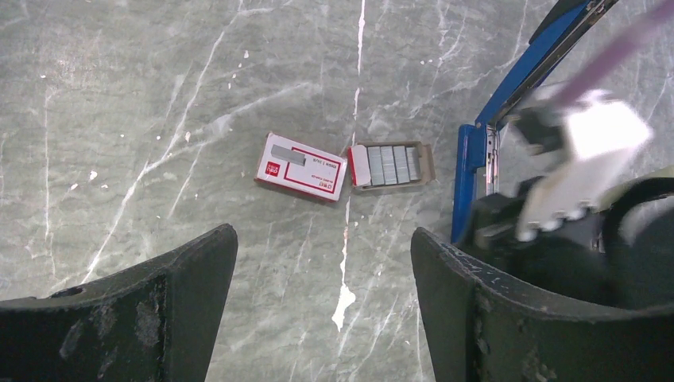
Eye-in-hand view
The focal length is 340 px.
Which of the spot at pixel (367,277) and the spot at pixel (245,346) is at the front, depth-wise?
The spot at pixel (245,346)
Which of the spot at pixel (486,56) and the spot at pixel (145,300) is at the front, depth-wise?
The spot at pixel (145,300)
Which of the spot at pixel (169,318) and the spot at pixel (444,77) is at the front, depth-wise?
The spot at pixel (169,318)
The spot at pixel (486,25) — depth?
381 mm
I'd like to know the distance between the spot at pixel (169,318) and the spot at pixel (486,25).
422 mm
